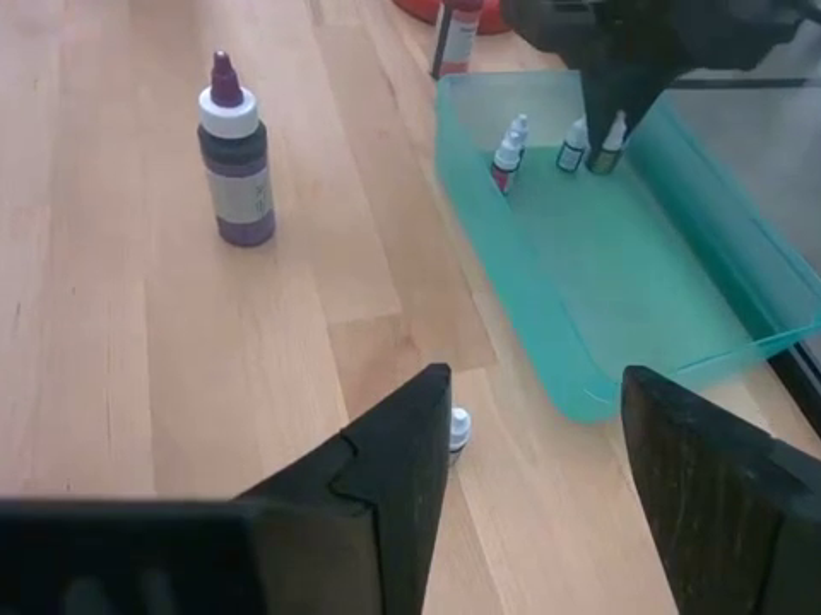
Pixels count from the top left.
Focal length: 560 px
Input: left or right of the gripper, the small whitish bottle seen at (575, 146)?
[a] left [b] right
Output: [b] right
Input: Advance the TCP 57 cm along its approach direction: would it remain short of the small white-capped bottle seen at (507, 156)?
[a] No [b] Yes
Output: [a] No
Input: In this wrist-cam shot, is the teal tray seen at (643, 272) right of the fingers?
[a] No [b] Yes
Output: [b] Yes
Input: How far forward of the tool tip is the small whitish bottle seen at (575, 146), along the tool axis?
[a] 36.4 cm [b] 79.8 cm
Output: [a] 36.4 cm
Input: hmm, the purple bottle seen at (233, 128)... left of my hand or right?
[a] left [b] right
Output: [a] left
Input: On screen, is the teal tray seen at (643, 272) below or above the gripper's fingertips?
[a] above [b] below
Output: [a] above
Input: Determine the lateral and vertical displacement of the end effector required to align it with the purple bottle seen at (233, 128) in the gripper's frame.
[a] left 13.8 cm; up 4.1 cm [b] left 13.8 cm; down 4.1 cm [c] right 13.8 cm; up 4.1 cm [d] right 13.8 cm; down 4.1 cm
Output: [a] left 13.8 cm; up 4.1 cm
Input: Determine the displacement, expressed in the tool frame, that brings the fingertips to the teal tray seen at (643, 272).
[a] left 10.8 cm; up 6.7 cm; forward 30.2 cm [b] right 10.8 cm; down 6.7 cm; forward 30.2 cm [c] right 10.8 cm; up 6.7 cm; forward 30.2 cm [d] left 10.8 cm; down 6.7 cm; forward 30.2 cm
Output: [b] right 10.8 cm; down 6.7 cm; forward 30.2 cm
